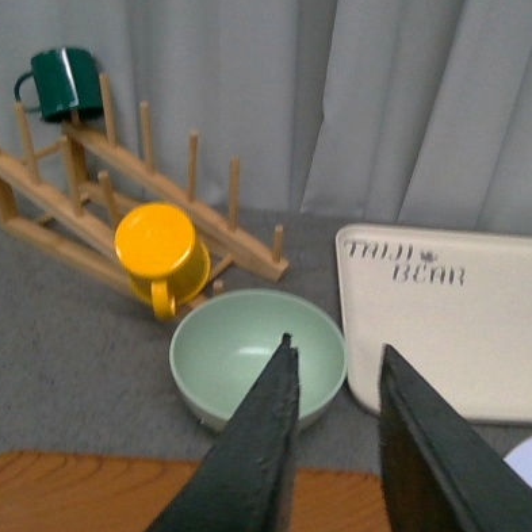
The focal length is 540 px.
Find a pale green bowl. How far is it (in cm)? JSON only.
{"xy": [224, 343], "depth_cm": 45.9}
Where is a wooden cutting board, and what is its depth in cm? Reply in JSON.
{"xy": [37, 515], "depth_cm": 34.6}
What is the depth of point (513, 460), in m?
0.387
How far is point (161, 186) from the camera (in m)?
0.594
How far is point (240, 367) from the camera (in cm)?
46.0
